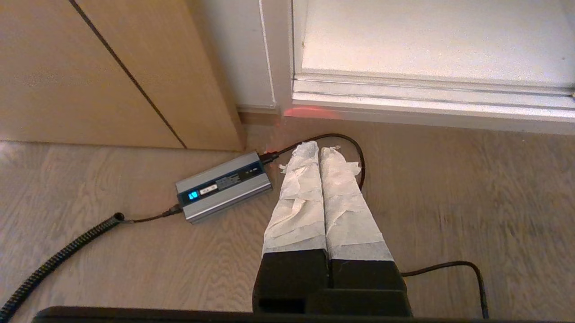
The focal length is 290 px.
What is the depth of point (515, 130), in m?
0.827
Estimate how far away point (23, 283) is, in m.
0.692
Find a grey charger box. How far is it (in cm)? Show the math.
Position in the image: (236, 180)
Opposite edges: (180, 205), (264, 169)
Span in pixels = sqrt((264 - 180)**2 + (205 - 169)**2) = 91 px
Actual span ~ 22.7 cm
Depth = focal length * actual span / span in pixels = 290 * 22.7 / 91 = 72.3 cm
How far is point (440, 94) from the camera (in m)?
0.798
